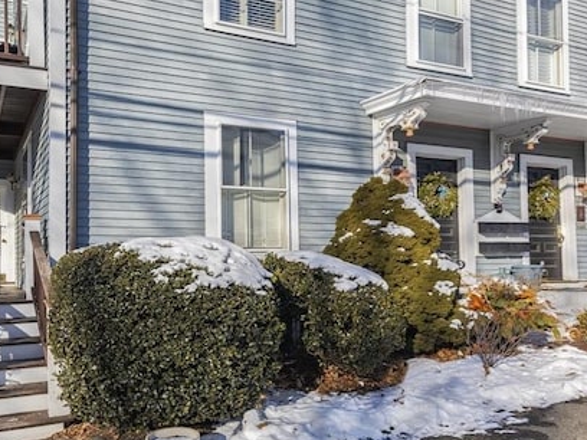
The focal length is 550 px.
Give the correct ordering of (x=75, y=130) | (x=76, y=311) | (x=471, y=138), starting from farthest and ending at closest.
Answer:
1. (x=471, y=138)
2. (x=75, y=130)
3. (x=76, y=311)

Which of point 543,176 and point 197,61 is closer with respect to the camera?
point 197,61

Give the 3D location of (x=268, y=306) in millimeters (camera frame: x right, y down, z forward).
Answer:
(-203, 685, 4337)

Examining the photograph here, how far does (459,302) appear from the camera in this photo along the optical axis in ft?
22.3

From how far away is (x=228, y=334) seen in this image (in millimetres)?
4104

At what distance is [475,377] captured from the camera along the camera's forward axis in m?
5.78

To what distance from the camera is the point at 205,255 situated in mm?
4415

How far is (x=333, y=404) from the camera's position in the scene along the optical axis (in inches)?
192

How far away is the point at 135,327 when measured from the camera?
392 cm

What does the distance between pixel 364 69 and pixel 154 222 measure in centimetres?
388

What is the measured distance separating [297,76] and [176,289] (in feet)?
14.7

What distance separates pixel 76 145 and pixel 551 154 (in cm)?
815

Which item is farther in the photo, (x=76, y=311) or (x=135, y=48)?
(x=135, y=48)

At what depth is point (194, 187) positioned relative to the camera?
22.1ft

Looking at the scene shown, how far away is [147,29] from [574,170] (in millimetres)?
8016

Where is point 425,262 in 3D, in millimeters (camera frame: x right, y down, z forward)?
(1488, 488, 6473)

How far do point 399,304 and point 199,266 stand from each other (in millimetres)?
2852

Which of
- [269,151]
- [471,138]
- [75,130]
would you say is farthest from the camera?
[471,138]

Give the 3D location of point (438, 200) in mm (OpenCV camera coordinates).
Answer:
(2208, -294, 8792)

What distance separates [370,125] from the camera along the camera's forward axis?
8.26m

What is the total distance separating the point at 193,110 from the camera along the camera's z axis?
22.4 feet

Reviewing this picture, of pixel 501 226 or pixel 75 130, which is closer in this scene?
pixel 75 130

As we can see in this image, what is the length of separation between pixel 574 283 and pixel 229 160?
6687mm
